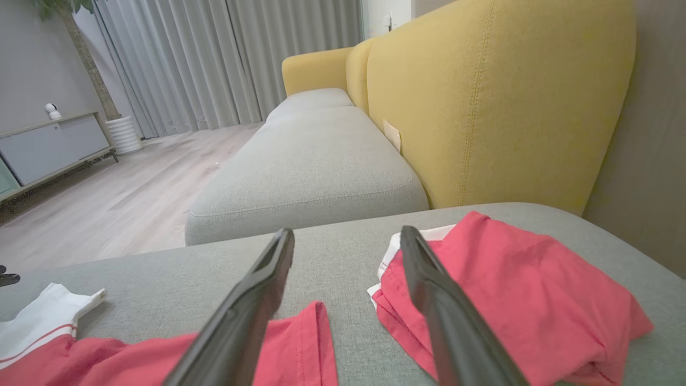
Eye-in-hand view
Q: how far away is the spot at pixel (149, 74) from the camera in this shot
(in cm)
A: 317.0 cm
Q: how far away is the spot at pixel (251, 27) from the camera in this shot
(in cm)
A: 303.0 cm
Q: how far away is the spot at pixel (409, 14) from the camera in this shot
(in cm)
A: 150.3 cm
